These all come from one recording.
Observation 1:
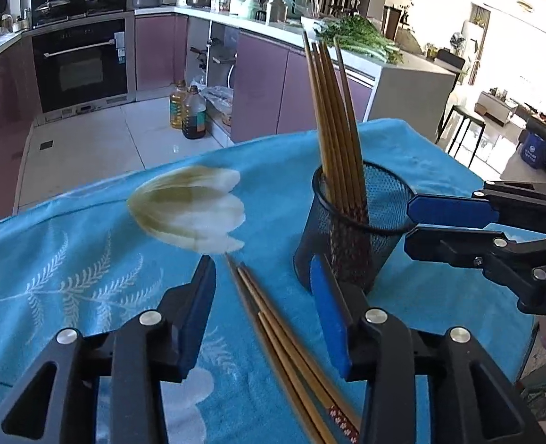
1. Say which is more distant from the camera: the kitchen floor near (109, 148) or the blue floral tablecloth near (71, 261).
kitchen floor
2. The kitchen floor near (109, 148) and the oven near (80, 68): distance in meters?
0.798
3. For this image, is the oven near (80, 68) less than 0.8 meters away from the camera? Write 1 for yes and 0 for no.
0
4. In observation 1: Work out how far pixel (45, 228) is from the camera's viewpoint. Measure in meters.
0.227
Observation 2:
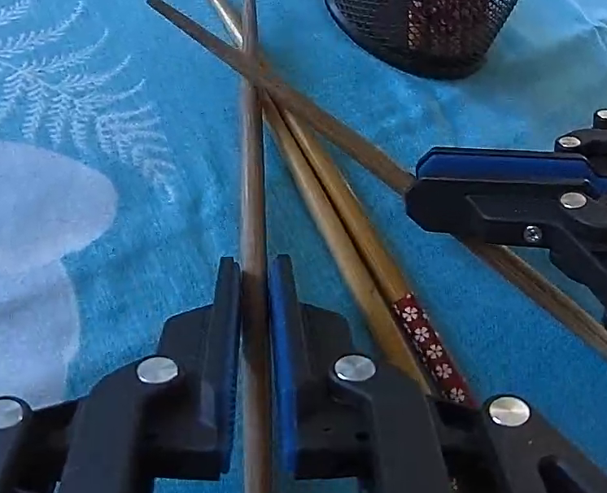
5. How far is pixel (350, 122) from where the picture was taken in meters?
0.169
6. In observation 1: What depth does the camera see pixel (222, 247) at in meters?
0.276
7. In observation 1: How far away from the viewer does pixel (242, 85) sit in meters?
1.323
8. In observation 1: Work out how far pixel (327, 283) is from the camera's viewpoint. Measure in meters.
0.101
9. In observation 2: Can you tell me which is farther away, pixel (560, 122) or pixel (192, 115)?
pixel (560, 122)
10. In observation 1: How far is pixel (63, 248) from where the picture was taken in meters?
0.221
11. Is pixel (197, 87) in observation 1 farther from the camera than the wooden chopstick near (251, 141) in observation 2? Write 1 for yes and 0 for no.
1
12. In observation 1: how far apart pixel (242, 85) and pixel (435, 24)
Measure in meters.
4.931
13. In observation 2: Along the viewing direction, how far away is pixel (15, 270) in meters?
0.119
